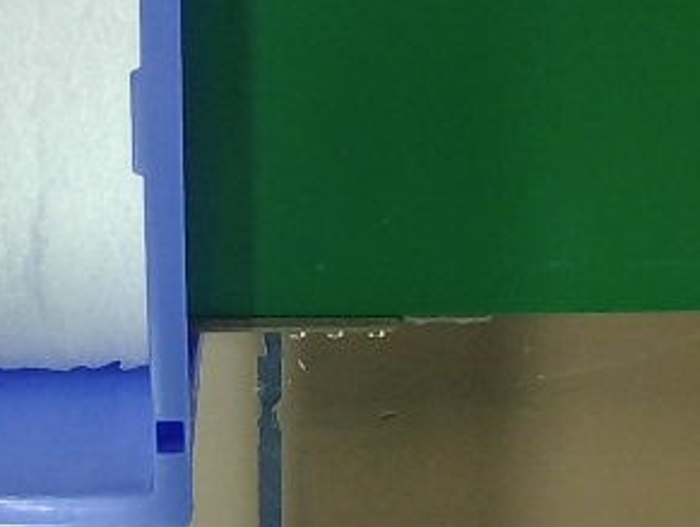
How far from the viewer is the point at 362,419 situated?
486 millimetres

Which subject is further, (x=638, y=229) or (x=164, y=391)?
(x=638, y=229)

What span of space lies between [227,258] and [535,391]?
0.548 ft

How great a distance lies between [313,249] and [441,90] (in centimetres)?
7.0

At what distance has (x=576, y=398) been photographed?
1.619 feet

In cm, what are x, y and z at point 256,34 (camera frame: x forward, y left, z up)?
(37.7, 3.2, 7.7)

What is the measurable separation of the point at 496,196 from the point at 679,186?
63mm

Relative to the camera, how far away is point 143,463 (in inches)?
14.15

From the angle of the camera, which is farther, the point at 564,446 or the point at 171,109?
the point at 564,446

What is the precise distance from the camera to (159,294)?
32.7cm

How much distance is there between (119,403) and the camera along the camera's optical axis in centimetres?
41.0

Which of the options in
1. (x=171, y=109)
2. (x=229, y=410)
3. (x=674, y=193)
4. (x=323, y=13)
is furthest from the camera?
(x=229, y=410)

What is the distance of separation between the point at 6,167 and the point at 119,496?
0.474 feet

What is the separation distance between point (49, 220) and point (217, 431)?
0.124 meters

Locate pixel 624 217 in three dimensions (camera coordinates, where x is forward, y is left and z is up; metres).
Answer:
(0.404, -0.094, 0.016)

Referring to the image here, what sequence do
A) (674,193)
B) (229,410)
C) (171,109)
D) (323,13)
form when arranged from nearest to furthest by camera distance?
(171,109) < (323,13) < (674,193) < (229,410)

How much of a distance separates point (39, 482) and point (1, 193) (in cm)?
12.4

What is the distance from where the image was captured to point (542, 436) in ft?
1.625

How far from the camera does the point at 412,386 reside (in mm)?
485

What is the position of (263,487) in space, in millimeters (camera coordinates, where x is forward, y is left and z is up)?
(487, 38, -98)

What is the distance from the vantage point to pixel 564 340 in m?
0.488

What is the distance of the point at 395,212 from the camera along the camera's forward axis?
0.395 m

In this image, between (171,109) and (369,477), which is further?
(369,477)
